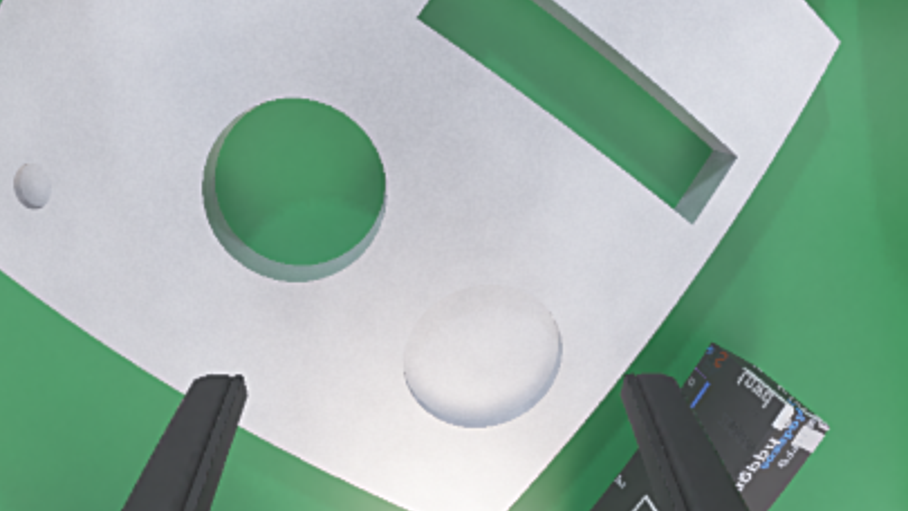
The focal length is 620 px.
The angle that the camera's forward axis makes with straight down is 19°.
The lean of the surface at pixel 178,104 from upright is 90°.
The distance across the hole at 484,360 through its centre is 4 centimeters.
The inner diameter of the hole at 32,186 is 1 centimeter.
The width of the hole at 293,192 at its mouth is 4 centimeters.
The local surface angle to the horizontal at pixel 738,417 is 90°.
